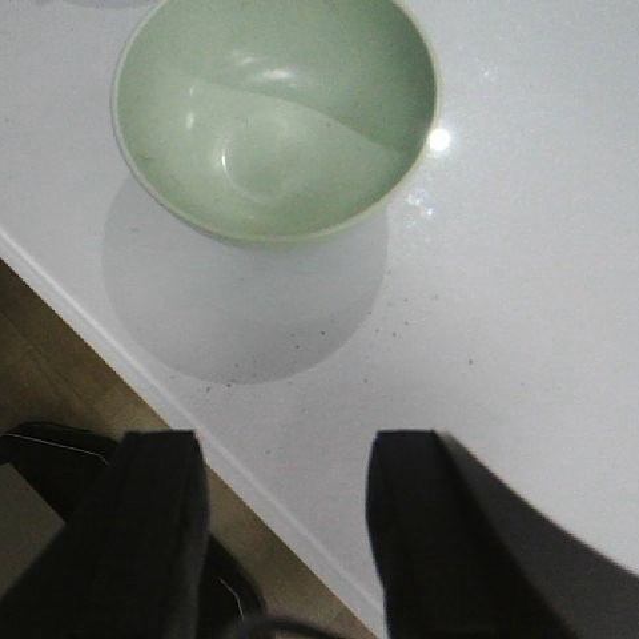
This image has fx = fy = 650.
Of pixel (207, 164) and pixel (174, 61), pixel (207, 164) is lower.
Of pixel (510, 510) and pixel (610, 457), pixel (610, 457) is lower.
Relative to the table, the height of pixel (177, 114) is 3.1 centimetres.
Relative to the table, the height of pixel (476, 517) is 20.1 centimetres.
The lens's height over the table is 29.2 centimetres.
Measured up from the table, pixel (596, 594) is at 21.5 centimetres.
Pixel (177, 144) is 2.7 centimetres above the table.
